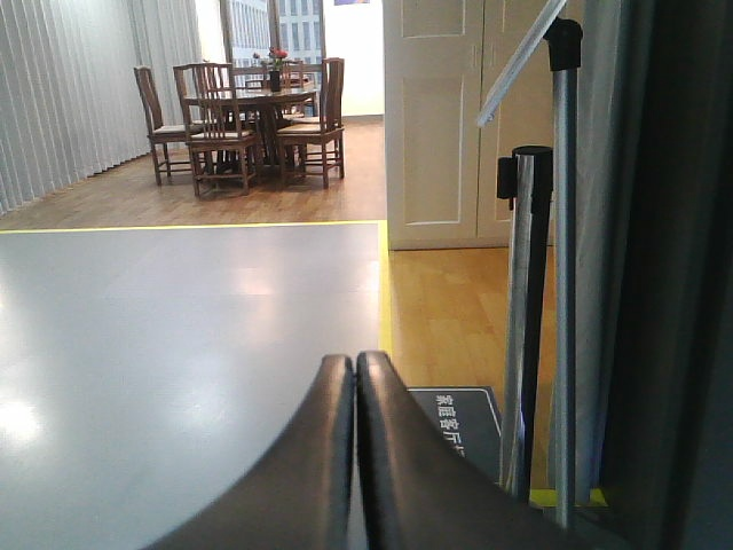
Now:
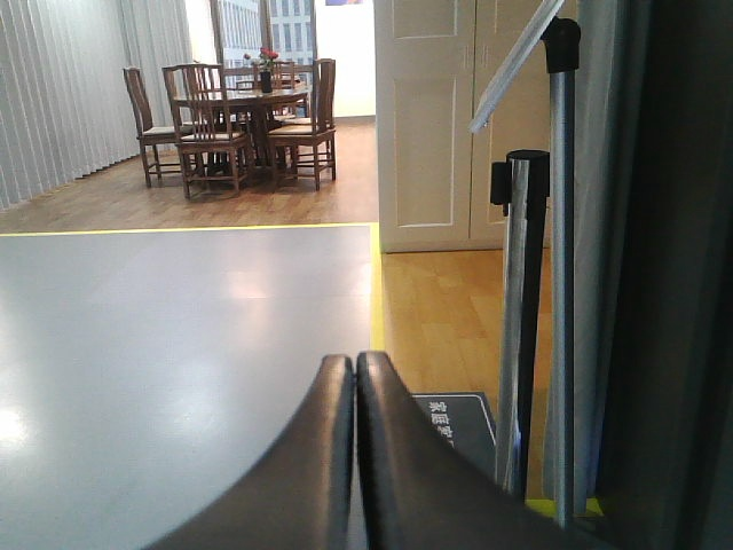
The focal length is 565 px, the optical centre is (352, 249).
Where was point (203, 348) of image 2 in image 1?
[213, 343]
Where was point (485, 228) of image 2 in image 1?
[492, 226]
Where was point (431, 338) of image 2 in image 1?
[437, 334]
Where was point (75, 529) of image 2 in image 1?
[89, 516]
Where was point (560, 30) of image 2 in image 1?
[562, 30]
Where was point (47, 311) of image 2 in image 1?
[60, 305]
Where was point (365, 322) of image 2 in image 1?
[373, 318]
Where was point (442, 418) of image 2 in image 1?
[449, 411]
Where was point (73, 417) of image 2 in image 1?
[87, 409]
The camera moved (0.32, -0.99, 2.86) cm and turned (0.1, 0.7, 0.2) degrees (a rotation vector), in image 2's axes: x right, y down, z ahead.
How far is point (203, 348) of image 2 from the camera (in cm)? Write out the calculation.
Match in image 1: (213, 343)
Lens distortion: small
Corrected for the turn = (213, 343) rotated by (-0.1, -0.7, -0.2) degrees = (206, 345)
Disparity in x = 206 − 203 = 3 px, too small to triangulate
Depth ≈ 218.3 cm
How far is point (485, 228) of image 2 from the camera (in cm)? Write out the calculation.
Match in image 1: (492, 226)
Lens distortion: small
Corrected for the turn = (492, 226) rotated by (-0.1, -0.7, -0.2) degrees = (485, 227)
Disparity in y = 227 − 228 = -1 px, too small to triangulate
Depth ≈ 308.2 cm
